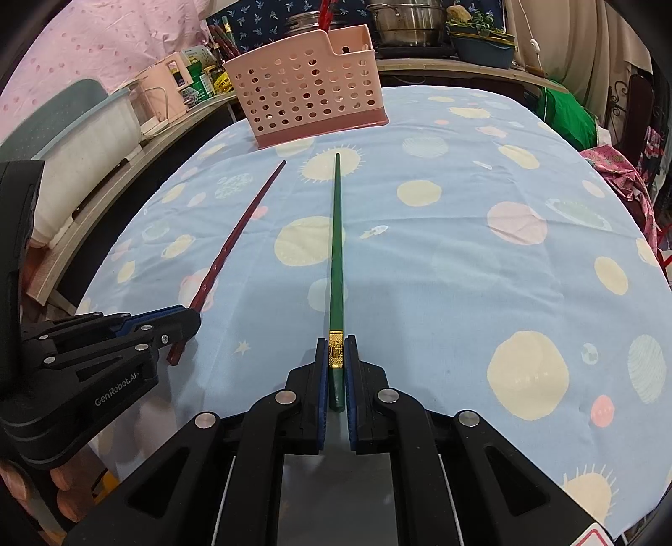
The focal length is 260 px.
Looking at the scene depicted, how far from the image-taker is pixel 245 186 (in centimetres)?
26.2

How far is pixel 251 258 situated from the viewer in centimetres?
18.6

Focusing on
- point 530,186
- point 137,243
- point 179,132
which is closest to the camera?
point 530,186

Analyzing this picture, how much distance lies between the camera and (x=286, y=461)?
0.099m

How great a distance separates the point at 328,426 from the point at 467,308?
9.1cm

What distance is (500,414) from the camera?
8.9cm

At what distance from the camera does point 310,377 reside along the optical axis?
0.088 m

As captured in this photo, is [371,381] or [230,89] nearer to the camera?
[371,381]

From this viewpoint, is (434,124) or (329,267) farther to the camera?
(434,124)

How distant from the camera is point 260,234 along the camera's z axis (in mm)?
201

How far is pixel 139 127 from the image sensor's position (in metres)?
0.408

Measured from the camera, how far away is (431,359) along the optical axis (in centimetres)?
11.4

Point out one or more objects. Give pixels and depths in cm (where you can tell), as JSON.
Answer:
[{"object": "basket", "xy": [311, 100], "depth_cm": 26.4}, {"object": "green bag", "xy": [566, 113]}, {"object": "long green chopstick", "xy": [337, 248], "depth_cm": 16.7}]

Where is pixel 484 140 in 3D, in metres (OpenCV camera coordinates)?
(0.162, -0.156, 0.222)

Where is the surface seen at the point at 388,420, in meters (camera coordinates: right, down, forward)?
(0.015, 0.041, 0.068)

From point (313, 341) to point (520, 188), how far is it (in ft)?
0.658

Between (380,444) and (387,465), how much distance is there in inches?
1.73

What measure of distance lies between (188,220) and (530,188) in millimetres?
344
